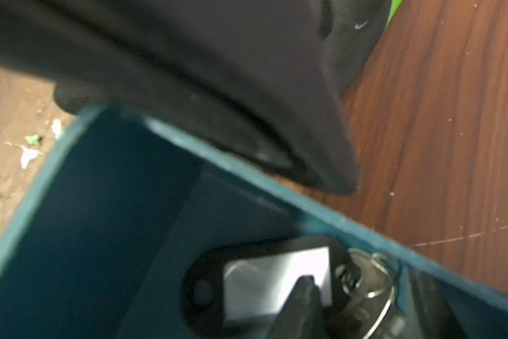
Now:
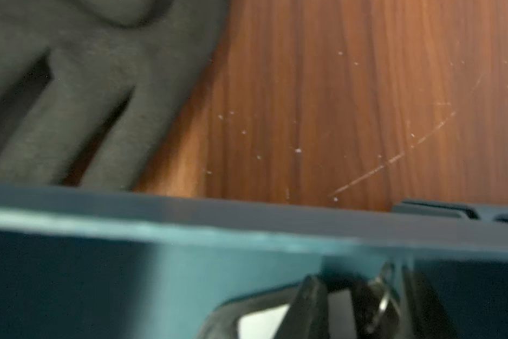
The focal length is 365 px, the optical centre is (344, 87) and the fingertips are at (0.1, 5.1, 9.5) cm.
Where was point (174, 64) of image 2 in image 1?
[319, 83]
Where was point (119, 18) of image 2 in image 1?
[293, 33]
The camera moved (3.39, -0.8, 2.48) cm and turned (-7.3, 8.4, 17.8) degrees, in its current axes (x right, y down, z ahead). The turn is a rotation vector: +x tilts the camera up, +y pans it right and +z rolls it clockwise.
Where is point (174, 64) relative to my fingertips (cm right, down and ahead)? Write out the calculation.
In image 1: (319, 83)
Lens distortion: small
With the camera's turn undone = (319, 83) rotated by (7.3, -8.4, -17.8) degrees = (257, 53)
Shift in x = 257 - 174 = 83 px
Pixels from centre = 257 - 344 = -87 px
Depth = (focal length * move right - pixels from centre * move ahead) / shift = (365 * 3.39 - (-87) * 2.48) / 83 = (1237.35 - (-215.76)) / 83 = 1453.11 / 83 = 17.5 cm
Right of the camera = (x - centre x) * depth / focal length = (174 - 344) * 17.5 / 365 = -8.2 cm
Down from the camera = (y - centre y) * depth / focal length = (64 - 87) * 17.5 / 365 = -1.1 cm
Offset = (right, down, depth) - fingertips = (-8.2, -1.1, 17.5) - (0.1, 5.1, 9.5) = (-8.3, -6.2, 8.0) cm
Between the fingers? no
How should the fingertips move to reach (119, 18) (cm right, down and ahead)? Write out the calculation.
In image 1: (293, 33)
Lens distortion: small
With the camera's turn undone = (293, 33) rotated by (7.3, -8.4, -17.8) degrees = (213, 10)
Shift in x = 213 - 119 = 94 px
Pixels from centre = 213 - 344 = -131 px
Depth = (focal length * move right - pixels from centre * move ahead) / shift = (365 * 3.39 - (-131) * 2.48) / 94 = (1237.35 - (-324.88)) / 94 = 1562.23 / 94 = 16.6 cm
Right of the camera ~ -10.3 cm
Down from the camera ~ -2.9 cm
Offset = (right, down, depth) - fingertips = (-10.3, -2.9, 16.6) - (0.1, 5.1, 9.5) = (-10.4, -8.0, 7.1) cm
Between the fingers? no
